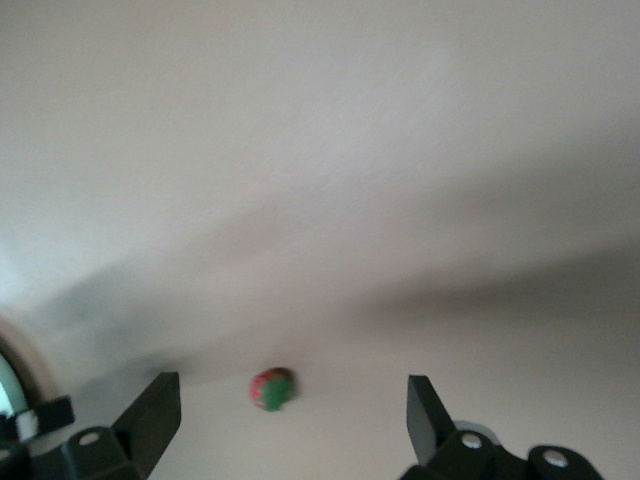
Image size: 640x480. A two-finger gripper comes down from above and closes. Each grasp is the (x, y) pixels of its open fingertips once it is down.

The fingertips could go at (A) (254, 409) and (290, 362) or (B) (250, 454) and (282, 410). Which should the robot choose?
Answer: A

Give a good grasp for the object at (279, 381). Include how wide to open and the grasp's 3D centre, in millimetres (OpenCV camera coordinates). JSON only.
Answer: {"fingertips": [[270, 422], [273, 350]], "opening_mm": 68, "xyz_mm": [-41, 117, 311]}

